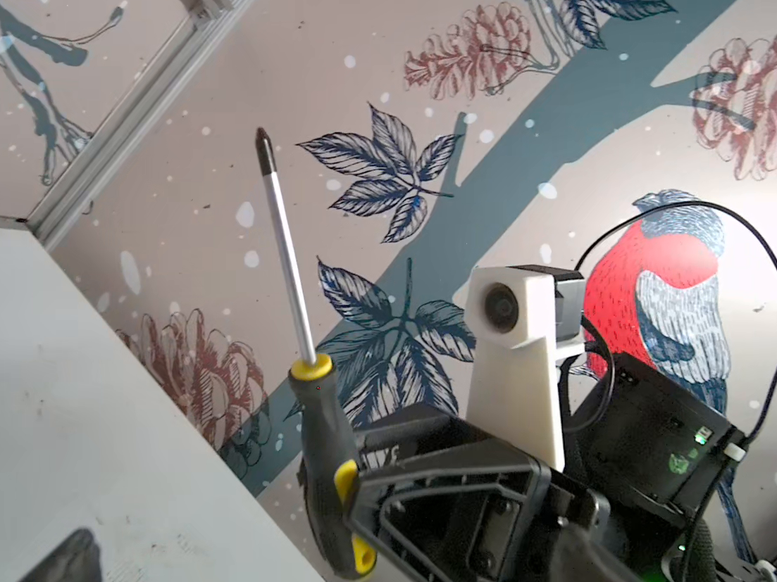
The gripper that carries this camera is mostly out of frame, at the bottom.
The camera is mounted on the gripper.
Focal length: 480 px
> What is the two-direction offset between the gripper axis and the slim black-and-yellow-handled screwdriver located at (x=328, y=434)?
4 millimeters right, 31 millimeters down
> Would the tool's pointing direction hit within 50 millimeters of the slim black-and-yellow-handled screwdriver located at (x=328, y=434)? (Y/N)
Y
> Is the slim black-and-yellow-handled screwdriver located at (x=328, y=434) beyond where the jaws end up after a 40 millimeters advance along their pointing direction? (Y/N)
Y
